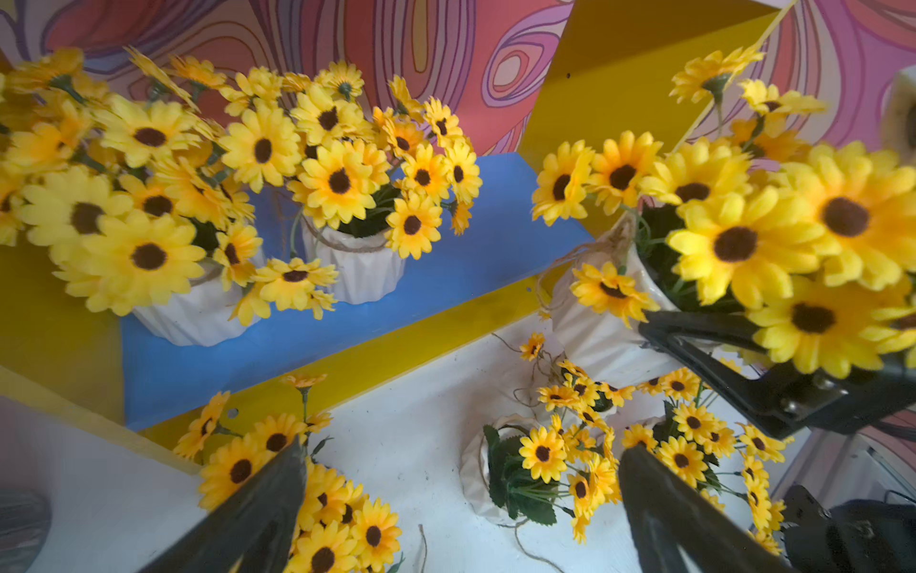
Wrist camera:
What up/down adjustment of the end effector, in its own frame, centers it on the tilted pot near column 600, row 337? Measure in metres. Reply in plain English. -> The up/down move of the end effector in its own frame that lines it up with the tilted pot near column 600, row 337 is 0.031m down.
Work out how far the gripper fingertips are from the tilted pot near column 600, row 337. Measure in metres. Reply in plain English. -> Measured at the fingertips, my distance to the tilted pot near column 600, row 337 is 0.137m.
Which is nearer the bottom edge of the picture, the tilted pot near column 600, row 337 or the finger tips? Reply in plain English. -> The finger tips are closer to the bottom edge than the tilted pot near column 600, row 337.
